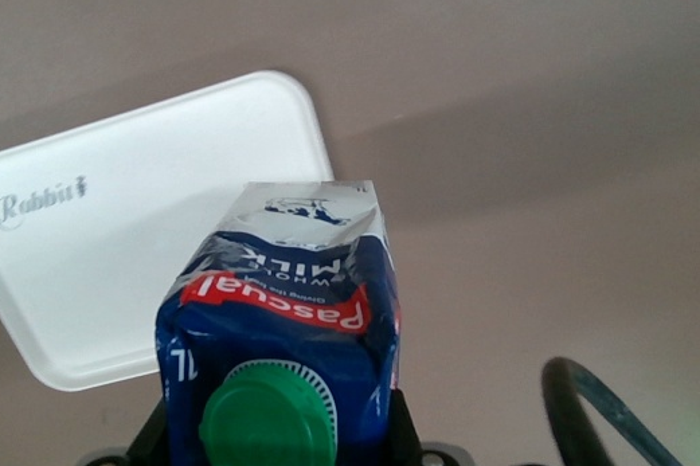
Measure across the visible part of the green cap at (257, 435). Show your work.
Real size: about 3.2 cm
Edges: (203, 448), (331, 418)
Apparent size = sqrt((331 - 203)^2 + (448 - 418)^2) = 131 px
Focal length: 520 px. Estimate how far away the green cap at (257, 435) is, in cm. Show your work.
Depth = focal length * real size / apparent size = 520 * 3.2 / 131 = 12.7 cm
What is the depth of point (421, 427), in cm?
50.1
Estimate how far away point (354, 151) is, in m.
0.401
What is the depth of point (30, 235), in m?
0.421
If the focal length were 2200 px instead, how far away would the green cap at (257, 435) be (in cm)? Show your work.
Depth = focal length * real size / apparent size = 2200 * 3.2 / 131 = 53.7 cm
